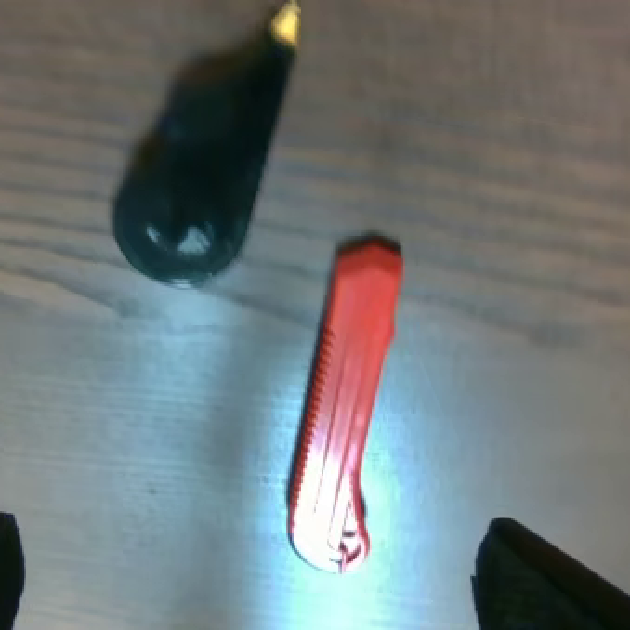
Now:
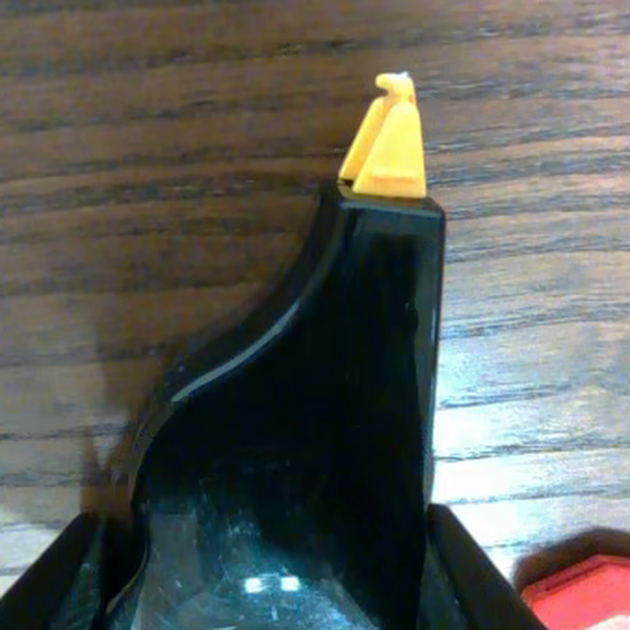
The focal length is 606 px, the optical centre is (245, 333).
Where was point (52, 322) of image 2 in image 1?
[148, 71]
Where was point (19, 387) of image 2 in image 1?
[127, 100]
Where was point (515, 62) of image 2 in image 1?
out of view
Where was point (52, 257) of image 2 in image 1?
[154, 42]
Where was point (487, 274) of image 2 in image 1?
[325, 82]
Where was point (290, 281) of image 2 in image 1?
[241, 60]
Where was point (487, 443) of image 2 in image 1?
[323, 170]
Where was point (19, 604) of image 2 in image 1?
on the gripper
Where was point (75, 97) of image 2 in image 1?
out of view
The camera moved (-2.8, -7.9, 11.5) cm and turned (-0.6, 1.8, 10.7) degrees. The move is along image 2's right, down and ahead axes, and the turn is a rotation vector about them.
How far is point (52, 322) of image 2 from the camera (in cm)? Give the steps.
In image 1: (148, 71)
Lens distortion: small
Corrected for the turn = (148, 71) rotated by (0.6, -1.8, -10.7) degrees = (80, 86)
Parallax in y = 86 − 322 = -236 px
Pixels from centre = 86 − 333 = -247 px
Depth = (focal length × move down − pixels from centre × move ahead) ÷ parallax = (606 × (-7.9) − (-247) × 11.5) ÷ (-236) = (-4787.4 − (-2840.5)) ÷ (-236) = -1946.9 ÷ (-236) = 8.2 cm
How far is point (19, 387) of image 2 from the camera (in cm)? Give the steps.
In image 1: (127, 100)
Lens distortion: small
Corrected for the turn = (127, 100) rotated by (0.6, -1.8, -10.7) degrees = (64, 119)
Parallax in y = 119 − 387 = -268 px
Pixels from centre = 119 − 333 = -214 px
Depth = (focal length × move down − pixels from centre × move ahead) ÷ parallax = (606 × (-7.9) − (-214) × 11.5) ÷ (-268) = (-4787.4 − (-2461)) ÷ (-268) = -2326.4 ÷ (-268) = 8.7 cm
